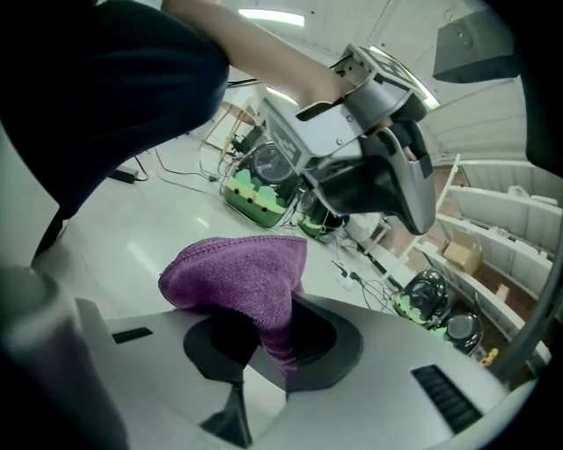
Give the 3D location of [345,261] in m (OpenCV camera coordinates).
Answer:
(0.550, 0.300, 1.029)

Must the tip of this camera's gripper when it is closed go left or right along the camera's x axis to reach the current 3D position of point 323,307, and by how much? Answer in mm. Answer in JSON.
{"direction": "right", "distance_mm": 34}

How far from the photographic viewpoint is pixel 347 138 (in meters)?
0.073

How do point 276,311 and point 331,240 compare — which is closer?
point 276,311

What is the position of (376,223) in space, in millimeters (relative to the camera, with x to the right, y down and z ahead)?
(1013, -21, 1207)

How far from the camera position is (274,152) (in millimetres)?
513

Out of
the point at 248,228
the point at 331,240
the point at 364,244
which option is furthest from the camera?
the point at 364,244

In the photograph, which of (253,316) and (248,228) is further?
(248,228)

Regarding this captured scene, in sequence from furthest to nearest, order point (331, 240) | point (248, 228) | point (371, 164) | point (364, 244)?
1. point (364, 244)
2. point (331, 240)
3. point (248, 228)
4. point (371, 164)

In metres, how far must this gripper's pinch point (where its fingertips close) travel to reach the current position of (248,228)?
0.432

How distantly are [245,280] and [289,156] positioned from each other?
0.100 meters

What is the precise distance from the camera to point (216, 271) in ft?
0.238

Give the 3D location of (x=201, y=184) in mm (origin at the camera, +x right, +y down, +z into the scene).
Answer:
(-405, -215, 614)

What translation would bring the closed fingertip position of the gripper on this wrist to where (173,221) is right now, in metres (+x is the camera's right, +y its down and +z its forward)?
(-0.281, -0.063, 0.201)

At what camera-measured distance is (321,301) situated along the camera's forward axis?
8.0 centimetres

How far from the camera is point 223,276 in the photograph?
0.072 metres

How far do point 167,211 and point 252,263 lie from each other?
1.311 feet

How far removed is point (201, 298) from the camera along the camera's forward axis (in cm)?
7.0

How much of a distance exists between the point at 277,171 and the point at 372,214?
1166 mm

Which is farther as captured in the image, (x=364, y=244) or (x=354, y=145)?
(x=364, y=244)

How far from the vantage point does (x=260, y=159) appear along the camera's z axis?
50.9cm

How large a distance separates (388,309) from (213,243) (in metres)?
1.075

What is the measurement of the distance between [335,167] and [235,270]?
0.113m

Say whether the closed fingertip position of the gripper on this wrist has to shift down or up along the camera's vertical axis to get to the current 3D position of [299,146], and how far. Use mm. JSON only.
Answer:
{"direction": "up", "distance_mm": 105}

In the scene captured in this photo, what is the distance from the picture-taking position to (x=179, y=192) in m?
0.442

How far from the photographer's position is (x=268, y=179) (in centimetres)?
51.5

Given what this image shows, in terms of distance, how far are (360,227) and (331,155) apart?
137.6cm
